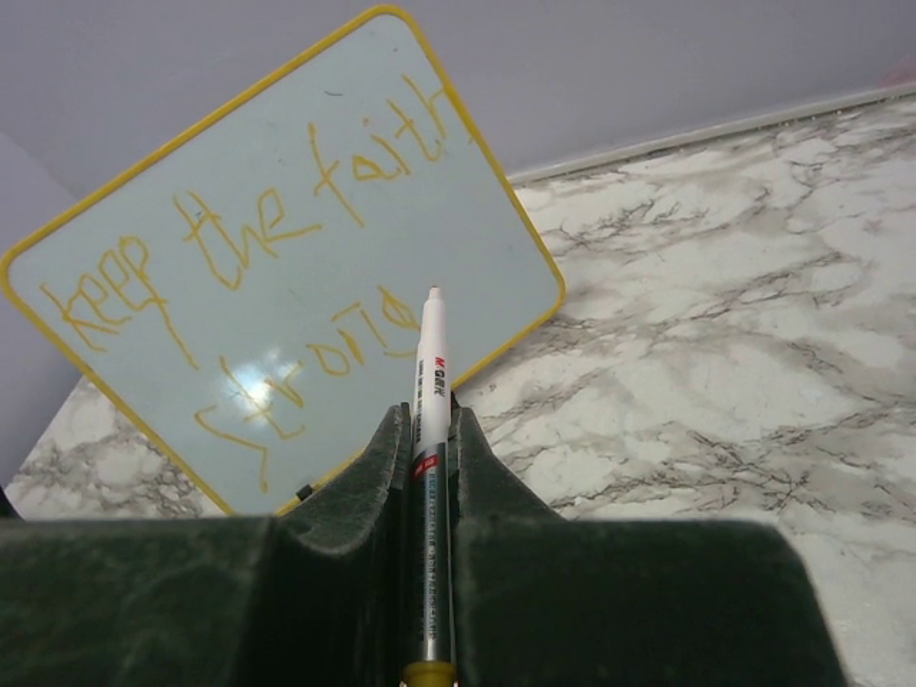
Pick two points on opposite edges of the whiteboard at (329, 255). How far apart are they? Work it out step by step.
Actual size ≈ 34.5 cm
Opposite edges: (114, 402), (487, 149)
Size in pixels = √((487 − 114)² + (402 − 149)²) = 451 px
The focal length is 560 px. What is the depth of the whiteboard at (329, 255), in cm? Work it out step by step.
Depth = focal length × actual size ÷ size in pixels = 560 × 34.5 ÷ 451 = 42.8 cm
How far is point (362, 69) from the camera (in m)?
0.41
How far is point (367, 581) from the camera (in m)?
0.06
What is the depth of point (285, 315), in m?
0.43
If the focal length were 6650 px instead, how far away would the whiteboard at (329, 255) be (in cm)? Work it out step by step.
Depth = focal length × actual size ÷ size in pixels = 6650 × 34.5 ÷ 451 = 508.7 cm
